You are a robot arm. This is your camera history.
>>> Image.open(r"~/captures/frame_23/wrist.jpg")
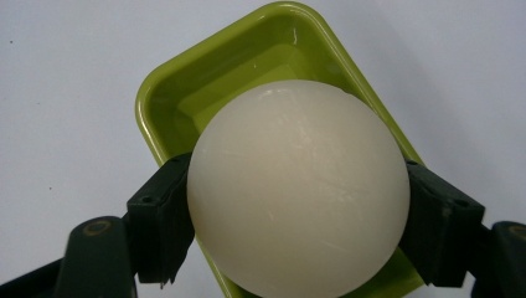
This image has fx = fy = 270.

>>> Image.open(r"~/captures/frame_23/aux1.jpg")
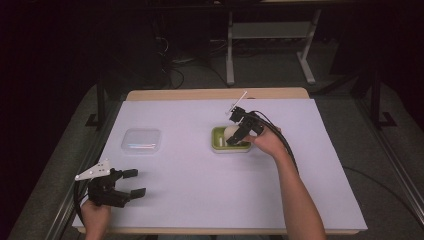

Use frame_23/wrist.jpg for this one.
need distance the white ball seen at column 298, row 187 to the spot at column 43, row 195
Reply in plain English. ~6.2 inches
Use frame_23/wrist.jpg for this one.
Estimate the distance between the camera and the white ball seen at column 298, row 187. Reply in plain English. 2.6 inches, roughly.
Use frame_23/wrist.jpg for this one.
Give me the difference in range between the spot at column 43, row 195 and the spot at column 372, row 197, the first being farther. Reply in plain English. 3.3 inches more distance.
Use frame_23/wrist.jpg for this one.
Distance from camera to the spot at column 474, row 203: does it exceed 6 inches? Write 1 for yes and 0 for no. 0
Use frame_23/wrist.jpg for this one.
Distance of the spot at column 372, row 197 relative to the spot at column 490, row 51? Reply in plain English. Around 5.5 inches.
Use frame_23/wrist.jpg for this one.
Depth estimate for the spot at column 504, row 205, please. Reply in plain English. It's 5.3 inches away.
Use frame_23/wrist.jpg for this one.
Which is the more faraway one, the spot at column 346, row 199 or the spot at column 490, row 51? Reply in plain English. The more distant is the spot at column 490, row 51.
